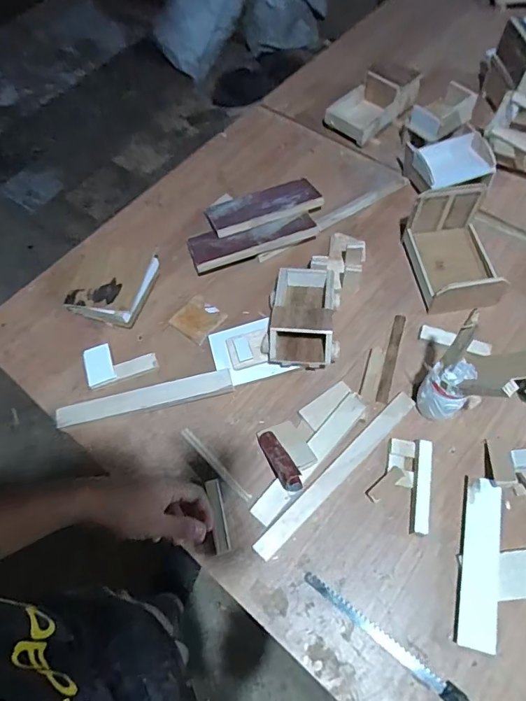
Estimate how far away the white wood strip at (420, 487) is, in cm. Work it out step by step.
Opposite edges: (424, 439), (419, 535)
Real span: about 13.3 cm
Span in pixels = sqrt((424 - 419)^2 + (535 - 439)^2) = 96 px
Focal length: about 470 px
Depth = focal length * real span / span in pixels = 470 * 13.3 / 96 = 65.1 cm
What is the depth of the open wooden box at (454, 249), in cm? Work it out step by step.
Opposite edges: (443, 188), (470, 310)
Real span: about 20.9 cm
Span in pixels = sqrt((470 - 443)^2 + (310 - 188)^2) = 125 px
Depth = focal length * real span / span in pixels = 470 * 20.9 / 125 = 78.6 cm
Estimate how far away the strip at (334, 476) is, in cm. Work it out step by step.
Opposite edges: (409, 396), (258, 555)
Real span: about 31.7 cm
Span in pixels = sqrt((409 - 258)^2 + (555 - 396)^2) = 219 px
Depth = focal length * real span / span in pixels = 470 * 31.7 / 219 = 68.0 cm
